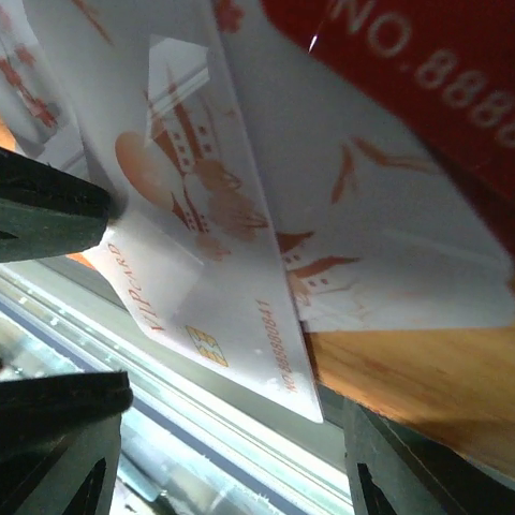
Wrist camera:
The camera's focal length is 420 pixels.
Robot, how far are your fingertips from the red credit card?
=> 83 mm
